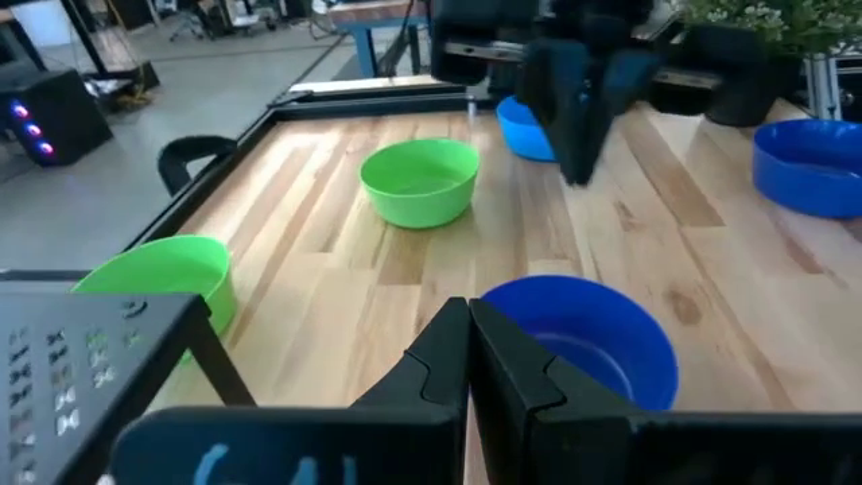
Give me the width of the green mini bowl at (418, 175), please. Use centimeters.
11.9cm, roughly.
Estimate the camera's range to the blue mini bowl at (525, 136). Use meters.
Looks like 0.502m.
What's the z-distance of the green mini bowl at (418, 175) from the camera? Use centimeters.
About 50.0cm.
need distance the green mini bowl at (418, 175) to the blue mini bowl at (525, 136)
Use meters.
~0.132m
